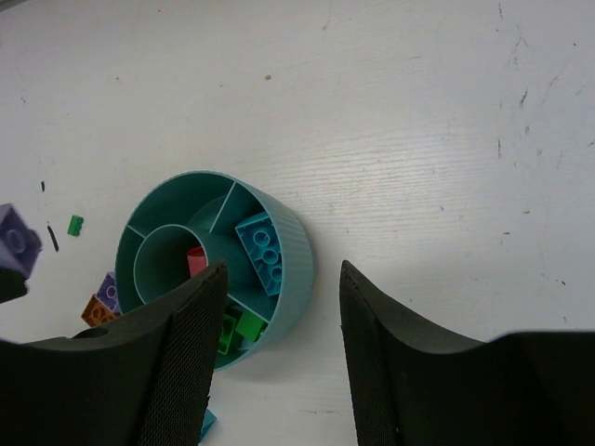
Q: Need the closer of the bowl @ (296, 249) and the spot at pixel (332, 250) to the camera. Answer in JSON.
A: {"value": "bowl @ (296, 249)"}
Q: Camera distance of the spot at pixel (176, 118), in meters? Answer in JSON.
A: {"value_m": 0.410}
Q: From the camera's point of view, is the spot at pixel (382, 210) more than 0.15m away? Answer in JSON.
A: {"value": true}
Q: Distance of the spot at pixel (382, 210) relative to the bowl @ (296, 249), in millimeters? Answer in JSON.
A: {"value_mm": 96}
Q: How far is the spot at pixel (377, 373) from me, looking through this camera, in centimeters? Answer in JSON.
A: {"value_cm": 7.7}
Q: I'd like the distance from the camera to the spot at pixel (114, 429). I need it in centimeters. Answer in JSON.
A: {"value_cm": 6.4}
